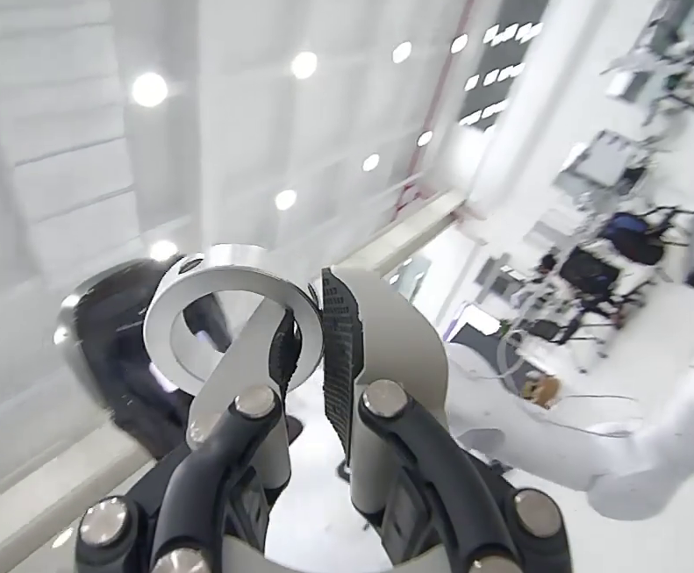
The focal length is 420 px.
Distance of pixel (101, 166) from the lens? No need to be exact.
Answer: 3.2 meters.
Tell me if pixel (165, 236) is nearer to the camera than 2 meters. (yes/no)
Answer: No.
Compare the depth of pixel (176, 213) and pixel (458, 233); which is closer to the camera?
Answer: Pixel (176, 213).
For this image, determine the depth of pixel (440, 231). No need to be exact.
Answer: 6.7 meters.
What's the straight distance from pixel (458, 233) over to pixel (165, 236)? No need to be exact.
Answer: 4.4 meters.
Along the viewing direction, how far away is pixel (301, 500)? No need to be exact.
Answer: 0.3 meters.
